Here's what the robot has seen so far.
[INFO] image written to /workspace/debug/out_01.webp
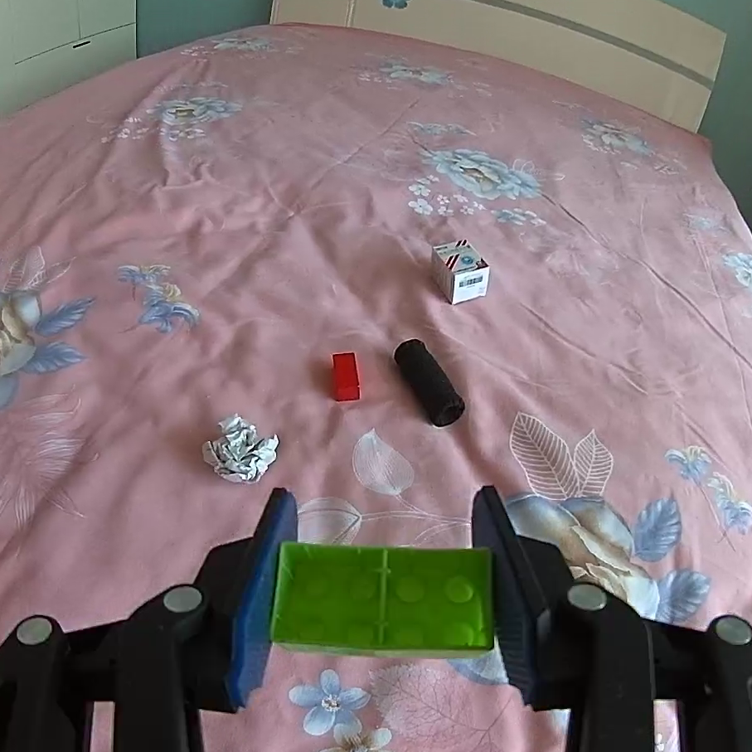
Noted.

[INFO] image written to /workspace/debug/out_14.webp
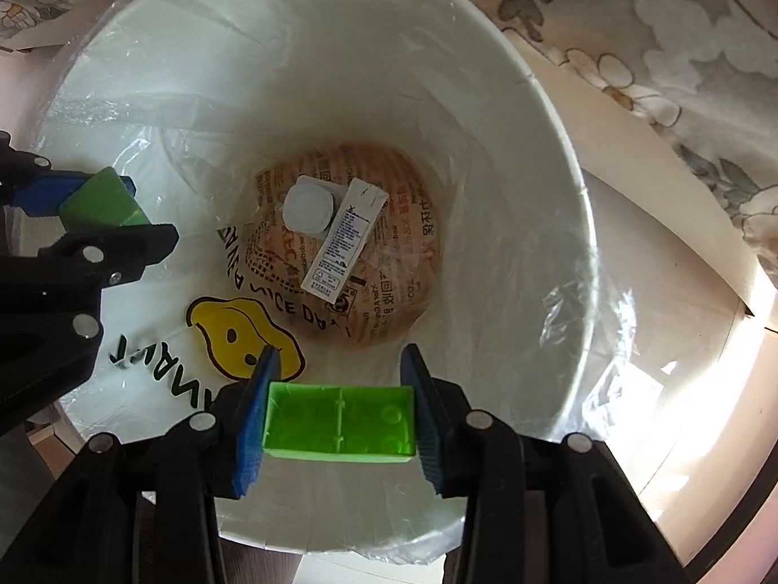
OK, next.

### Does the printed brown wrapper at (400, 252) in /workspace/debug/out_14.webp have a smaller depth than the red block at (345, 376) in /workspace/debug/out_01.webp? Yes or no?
Yes.

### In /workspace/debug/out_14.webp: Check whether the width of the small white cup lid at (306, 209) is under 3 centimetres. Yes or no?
No.

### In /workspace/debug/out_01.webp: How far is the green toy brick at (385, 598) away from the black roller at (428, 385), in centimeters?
36.6 centimetres.

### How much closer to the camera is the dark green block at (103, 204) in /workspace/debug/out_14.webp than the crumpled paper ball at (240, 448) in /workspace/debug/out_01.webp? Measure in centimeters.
26.1 centimetres.

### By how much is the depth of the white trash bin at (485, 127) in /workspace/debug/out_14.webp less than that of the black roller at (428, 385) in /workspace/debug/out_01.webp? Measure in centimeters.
34.9 centimetres.

